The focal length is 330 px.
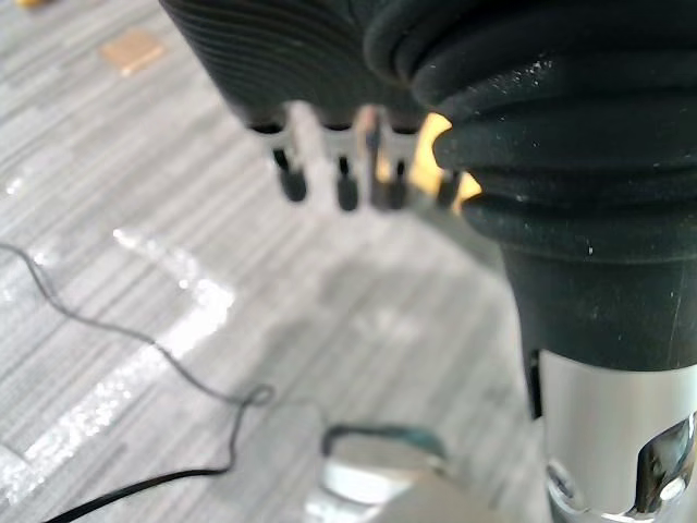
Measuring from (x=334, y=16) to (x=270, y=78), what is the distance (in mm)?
28

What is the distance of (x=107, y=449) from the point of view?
1.482ft

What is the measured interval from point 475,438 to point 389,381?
148mm

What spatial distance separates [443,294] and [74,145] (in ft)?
2.404

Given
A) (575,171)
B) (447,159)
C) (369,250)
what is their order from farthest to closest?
(369,250), (447,159), (575,171)

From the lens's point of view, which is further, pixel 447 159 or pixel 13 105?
pixel 13 105

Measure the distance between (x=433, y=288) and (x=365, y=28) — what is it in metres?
0.530

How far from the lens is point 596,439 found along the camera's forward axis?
0.068m

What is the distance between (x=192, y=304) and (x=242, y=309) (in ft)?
0.261

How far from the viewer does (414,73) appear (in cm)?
6.7

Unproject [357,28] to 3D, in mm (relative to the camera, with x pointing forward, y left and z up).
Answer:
(67, 1, 50)

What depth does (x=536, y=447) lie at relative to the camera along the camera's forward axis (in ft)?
1.631

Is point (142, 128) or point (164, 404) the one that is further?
point (142, 128)

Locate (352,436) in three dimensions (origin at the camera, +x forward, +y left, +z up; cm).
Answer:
(48.0, 1.2, -23.7)

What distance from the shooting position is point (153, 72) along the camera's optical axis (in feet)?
2.265

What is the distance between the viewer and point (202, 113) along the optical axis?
664 mm

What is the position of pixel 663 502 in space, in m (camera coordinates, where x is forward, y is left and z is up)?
(0.069, -0.064, -0.049)

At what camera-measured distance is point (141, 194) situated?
0.588 m

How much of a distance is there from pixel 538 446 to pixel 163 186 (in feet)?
2.477

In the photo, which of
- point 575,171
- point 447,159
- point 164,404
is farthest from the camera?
point 164,404

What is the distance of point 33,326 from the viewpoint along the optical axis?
49.4 centimetres

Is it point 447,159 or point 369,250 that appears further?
point 369,250

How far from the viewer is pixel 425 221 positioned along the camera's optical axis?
2.019ft
